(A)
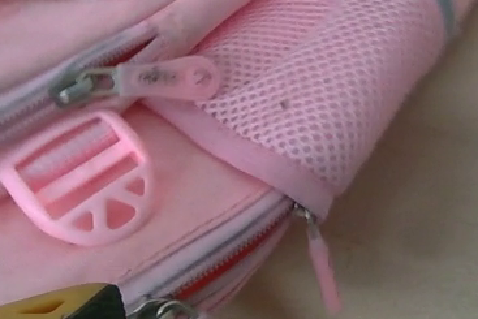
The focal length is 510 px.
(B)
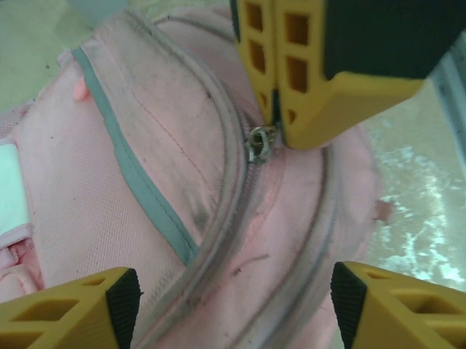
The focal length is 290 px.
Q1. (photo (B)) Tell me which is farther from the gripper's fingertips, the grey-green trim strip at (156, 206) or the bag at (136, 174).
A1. the bag

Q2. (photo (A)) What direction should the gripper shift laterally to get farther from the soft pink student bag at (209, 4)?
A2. right

